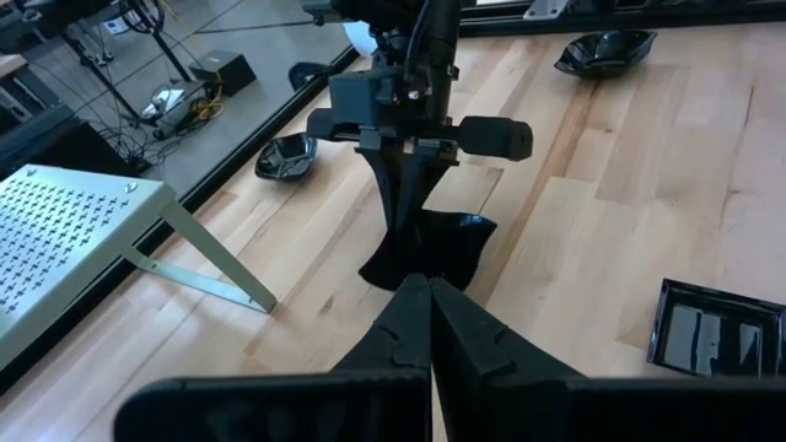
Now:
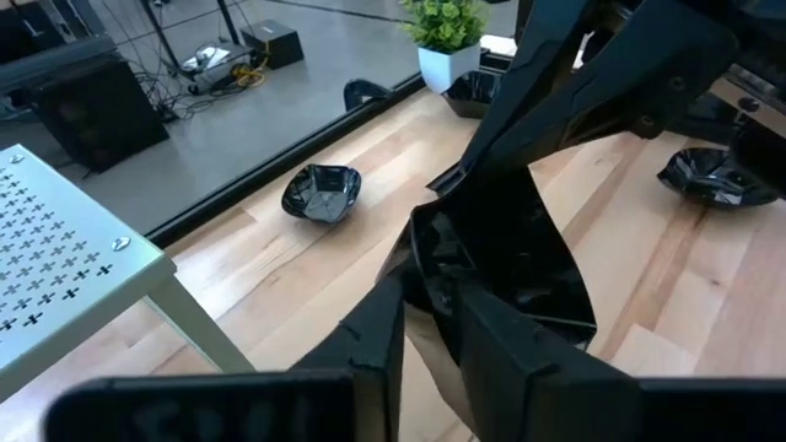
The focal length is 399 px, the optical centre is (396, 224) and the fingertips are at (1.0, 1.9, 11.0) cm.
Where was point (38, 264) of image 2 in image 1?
[75, 217]
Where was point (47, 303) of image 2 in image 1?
[91, 232]
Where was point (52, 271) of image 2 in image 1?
[87, 217]
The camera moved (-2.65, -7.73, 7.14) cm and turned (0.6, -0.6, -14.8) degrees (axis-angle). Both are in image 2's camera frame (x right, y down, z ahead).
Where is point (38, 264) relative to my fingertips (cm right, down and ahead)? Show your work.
Same point in image 1: (75, 217)
Lens distortion: small
Without the rotation = (75, 217) rotated by (-0.6, 0.6, 14.8) degrees = (94, 141)
Parallax in y = 141 − 264 = -123 px
Pixels from centre = 141 − 224 = -83 px
Depth = (focal length × move down − pixels from centre × move ahead) ÷ parallax = (399 × (-7.73) − (-83) × 7.14) ÷ (-123) = (-3084.27 − (-592.62)) ÷ (-123) = -2491.65 ÷ (-123) = 20.3 cm
Right of the camera ≈ -18.5 cm
Down from the camera ≈ 2.1 cm
From the fingertips = (right, down, depth) − fingertips = (-18.5, 2.1, 20.3) − (1.0, 1.9, 11.0) = (-19.5, 0.2, 9.3) cm
Would closing now pinch that exact spot? no
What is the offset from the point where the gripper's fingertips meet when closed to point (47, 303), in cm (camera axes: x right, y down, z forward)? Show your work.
Same point in image 1: (91, 232)
Lens distortion: small
Without the rotation = (91, 232) rotated by (-0.6, 0.6, 14.8) degrees = (105, 159)
Parallax in y = 159 − 303 = -144 px
Pixels from centre = 159 − 224 = -65 px
Depth = (focal length × move down − pixels from centre × move ahead) ÷ parallax = (399 × (-7.73) − (-65) × 7.14) ÷ (-144) = (-3084.27 − (-464.1)) ÷ (-144) = -2620.17 ÷ (-144) = 18.2 cm
Right of the camera ≈ -16.2 cm
Down from the camera ≈ 3.7 cm
From the fingertips = (right, down, depth) − fingertips = (-16.2, 3.7, 18.2) − (1.0, 1.9, 11.0) = (-17.2, 1.8, 7.2) cm
Would closing now pinch that exact spot? no
